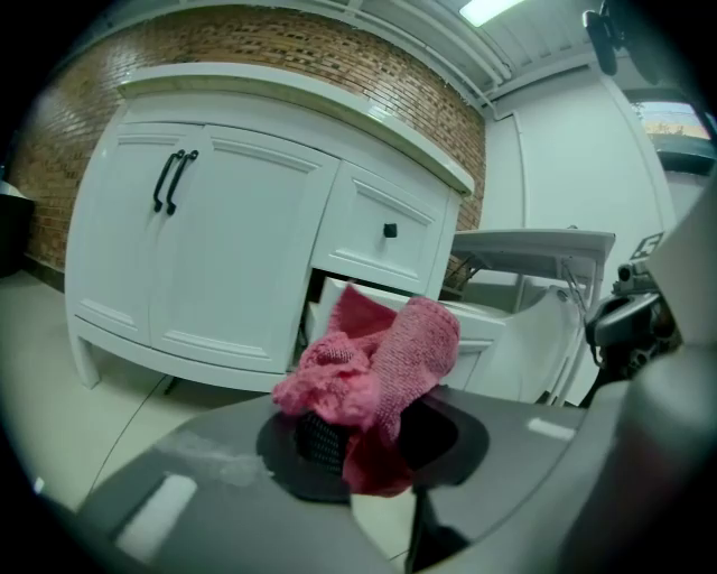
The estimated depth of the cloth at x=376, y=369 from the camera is 6.7 centimeters.
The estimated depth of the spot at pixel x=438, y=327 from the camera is 7.6 centimeters.
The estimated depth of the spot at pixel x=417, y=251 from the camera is 39.2 centimeters.
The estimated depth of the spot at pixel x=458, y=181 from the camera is 37.0 centimeters.
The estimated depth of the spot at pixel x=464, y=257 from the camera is 88.1 centimeters.
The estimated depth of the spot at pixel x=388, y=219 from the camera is 34.8 centimeters.
